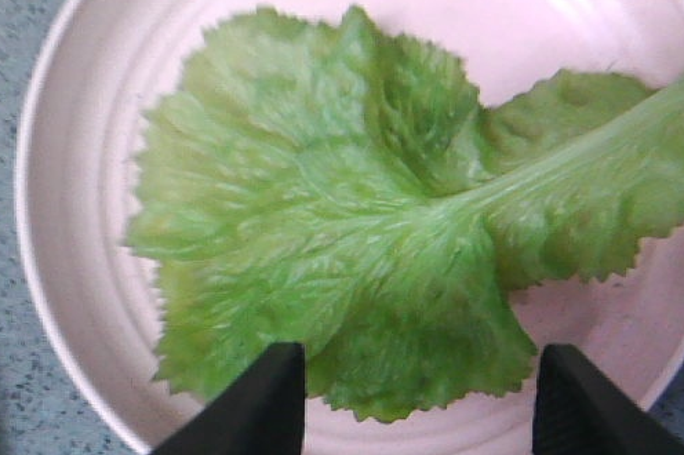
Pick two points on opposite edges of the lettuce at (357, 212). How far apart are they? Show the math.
Actual size ≈ 14.4 cm
Edges: (137, 190), (638, 242)
Size in the image = sqrt((638 - 137)^2 + (242 - 190)^2) = 504 px
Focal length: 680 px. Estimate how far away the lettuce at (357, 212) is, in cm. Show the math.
Depth = focal length * actual size / size in the image = 680 * 14.4 / 504 = 19.4 cm
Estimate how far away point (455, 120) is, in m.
0.201
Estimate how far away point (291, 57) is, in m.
0.196
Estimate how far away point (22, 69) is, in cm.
22.5
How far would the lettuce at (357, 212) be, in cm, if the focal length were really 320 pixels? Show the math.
Depth = focal length * actual size / size in the image = 320 * 14.4 / 504 = 9.1 cm
